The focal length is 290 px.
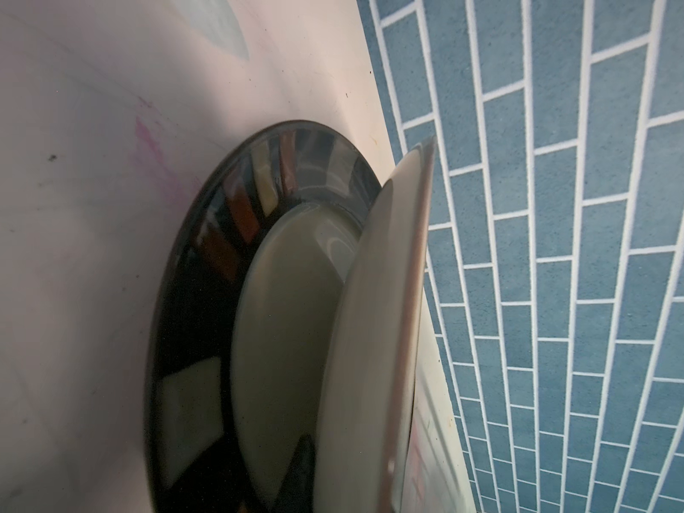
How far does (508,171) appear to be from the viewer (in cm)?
33.5

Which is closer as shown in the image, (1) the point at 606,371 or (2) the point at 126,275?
(2) the point at 126,275

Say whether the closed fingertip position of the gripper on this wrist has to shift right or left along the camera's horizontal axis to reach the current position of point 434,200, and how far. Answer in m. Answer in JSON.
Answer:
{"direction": "right", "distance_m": 0.122}

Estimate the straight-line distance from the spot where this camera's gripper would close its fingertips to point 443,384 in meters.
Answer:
0.44

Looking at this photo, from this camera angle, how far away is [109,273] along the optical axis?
82mm

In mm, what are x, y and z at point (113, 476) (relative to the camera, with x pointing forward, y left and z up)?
(75, 66, -59)

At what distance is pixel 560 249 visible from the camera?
0.35 m

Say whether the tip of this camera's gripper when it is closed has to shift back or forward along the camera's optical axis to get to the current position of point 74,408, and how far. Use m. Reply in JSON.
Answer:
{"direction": "back", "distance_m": 0.019}

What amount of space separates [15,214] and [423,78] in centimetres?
34.4

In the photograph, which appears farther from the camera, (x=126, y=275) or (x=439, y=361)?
(x=439, y=361)

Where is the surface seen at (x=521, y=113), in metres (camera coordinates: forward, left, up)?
(0.306, -0.177, 0.131)

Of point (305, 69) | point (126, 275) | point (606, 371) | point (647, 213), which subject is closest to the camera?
point (126, 275)

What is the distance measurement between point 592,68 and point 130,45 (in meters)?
0.35

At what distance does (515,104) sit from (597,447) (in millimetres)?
545

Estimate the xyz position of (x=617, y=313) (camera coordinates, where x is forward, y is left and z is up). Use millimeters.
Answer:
(366, -339, -67)

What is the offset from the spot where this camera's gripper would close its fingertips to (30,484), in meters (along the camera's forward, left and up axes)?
(-0.028, 0.070, 0.008)

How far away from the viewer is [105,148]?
0.09 metres

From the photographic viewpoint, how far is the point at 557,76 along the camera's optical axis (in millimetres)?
285

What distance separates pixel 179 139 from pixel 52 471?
0.10m

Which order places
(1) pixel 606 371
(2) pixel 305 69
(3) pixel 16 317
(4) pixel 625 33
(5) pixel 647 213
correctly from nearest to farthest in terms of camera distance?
1. (3) pixel 16 317
2. (2) pixel 305 69
3. (4) pixel 625 33
4. (5) pixel 647 213
5. (1) pixel 606 371

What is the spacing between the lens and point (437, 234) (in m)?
0.40

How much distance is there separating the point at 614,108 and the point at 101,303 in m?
0.40

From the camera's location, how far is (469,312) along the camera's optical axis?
44.6 cm

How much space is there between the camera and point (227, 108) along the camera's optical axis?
131 millimetres

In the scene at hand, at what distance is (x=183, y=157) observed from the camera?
0.11 metres

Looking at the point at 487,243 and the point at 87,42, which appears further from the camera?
the point at 487,243

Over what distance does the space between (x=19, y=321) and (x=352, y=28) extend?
299 millimetres
